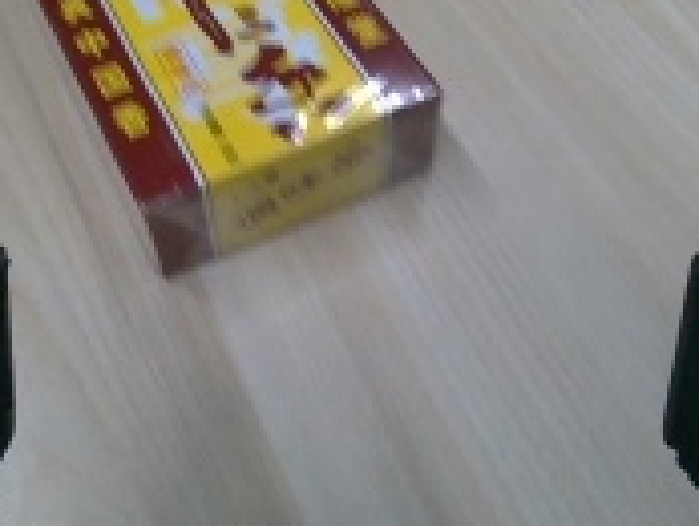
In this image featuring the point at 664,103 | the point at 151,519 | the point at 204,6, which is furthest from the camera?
the point at 664,103

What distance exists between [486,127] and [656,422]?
2.66 inches

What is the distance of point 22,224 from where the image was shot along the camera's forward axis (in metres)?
0.170

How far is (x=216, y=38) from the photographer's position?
0.165 metres

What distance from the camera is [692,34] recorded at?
202mm

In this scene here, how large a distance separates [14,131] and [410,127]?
86mm

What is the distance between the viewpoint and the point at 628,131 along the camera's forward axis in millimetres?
187

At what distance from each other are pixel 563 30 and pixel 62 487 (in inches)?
5.64

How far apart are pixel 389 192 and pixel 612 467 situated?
0.065 m

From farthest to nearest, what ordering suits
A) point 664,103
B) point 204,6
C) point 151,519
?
point 664,103 → point 204,6 → point 151,519

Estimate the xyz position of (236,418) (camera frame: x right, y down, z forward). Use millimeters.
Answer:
(-20, 27, 151)

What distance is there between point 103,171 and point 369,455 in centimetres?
8.0

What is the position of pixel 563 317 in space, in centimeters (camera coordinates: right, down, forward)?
(3.8, 1.0, 16.4)

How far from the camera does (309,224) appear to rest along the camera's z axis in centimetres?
17.2

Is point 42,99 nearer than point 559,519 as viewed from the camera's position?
No

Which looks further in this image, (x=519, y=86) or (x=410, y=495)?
(x=519, y=86)

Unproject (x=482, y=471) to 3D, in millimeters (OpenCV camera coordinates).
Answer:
(21, 34, 148)

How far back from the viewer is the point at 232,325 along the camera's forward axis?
16.1 cm

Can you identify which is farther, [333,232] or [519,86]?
[519,86]

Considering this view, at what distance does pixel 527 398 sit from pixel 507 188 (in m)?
0.044

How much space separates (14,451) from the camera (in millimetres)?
147

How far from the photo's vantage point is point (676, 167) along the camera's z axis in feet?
0.597

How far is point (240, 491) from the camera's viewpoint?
0.145 metres
